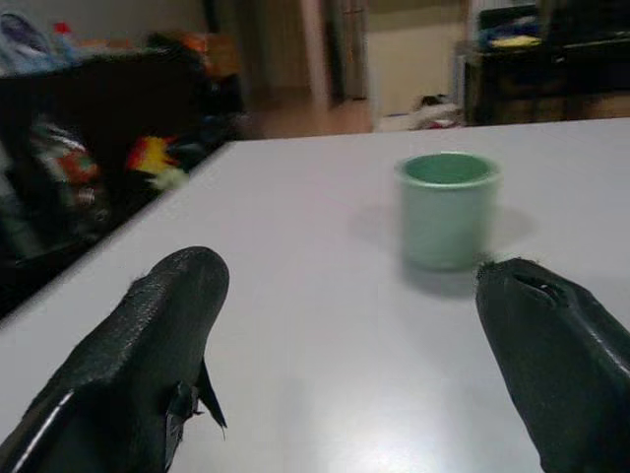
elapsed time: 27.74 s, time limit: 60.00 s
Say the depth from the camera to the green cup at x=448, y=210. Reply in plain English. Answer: I'd estimate 30.1cm.
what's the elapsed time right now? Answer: Elapsed time is 27.74 s.
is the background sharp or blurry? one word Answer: Blurry
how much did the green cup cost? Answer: Can't tell the cup's price from a photo.
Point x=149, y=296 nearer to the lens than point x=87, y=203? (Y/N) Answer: Y.
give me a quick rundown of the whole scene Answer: Two dark gripper fingers reach in from the bottom over a white tabletop, with a light green cup standing on the right side of the table. Behind it is a blurry, cluttered room with dark furniture, some colorful items on the left and a doorway-like opening further back.
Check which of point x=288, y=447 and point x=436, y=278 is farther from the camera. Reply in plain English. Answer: The more distant is point x=436, y=278.
